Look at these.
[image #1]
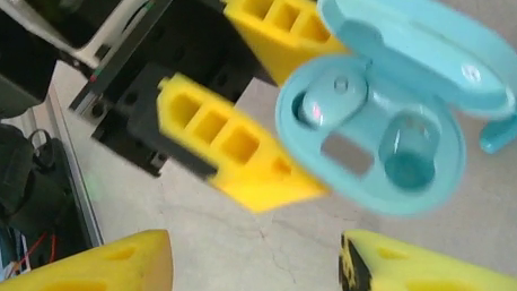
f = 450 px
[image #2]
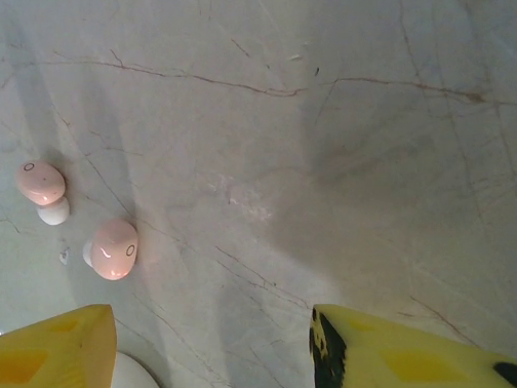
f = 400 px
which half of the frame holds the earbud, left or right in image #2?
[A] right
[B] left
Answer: B
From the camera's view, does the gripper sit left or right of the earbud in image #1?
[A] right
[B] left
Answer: B
